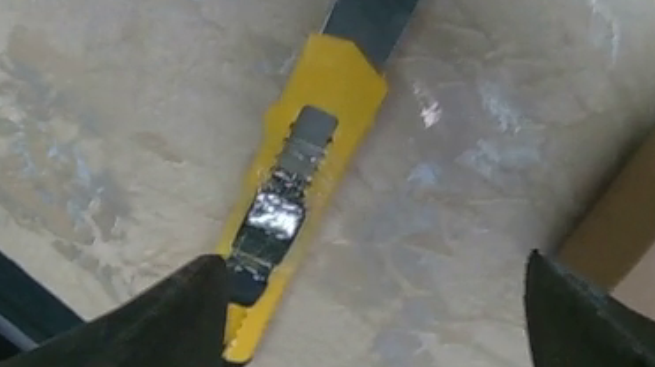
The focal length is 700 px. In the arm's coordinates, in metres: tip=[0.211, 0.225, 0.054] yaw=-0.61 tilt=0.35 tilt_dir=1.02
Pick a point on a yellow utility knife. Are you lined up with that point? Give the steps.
Yellow utility knife: pixel (322, 117)
Going straight down, the gripper lands at: (380, 167)
Error right in the picture ~ -0.013 m
Error up in the picture ~ 0.019 m
Picture right, in the arm's axes = (cos(yaw), sin(yaw)) = (cos(-0.61), sin(-0.61)) = (0.820, -0.573)
Picture up, in the arm's axes = (-sin(yaw), cos(yaw)) = (0.573, 0.820)
Move = error right * picture right + error up * picture up = -0.013 * (0.820, -0.573) + 0.019 * (0.573, 0.820) = (0.000, 0.023) m
Target = tip + move = (0.211, 0.225) + (0.000, 0.023) = (0.211, 0.248) m
Length of the move = sqrt(0.000**2 + 0.023**2) = 0.023 m
Lined up (within 0.02 m)? 0.023 >= 0.02, so no
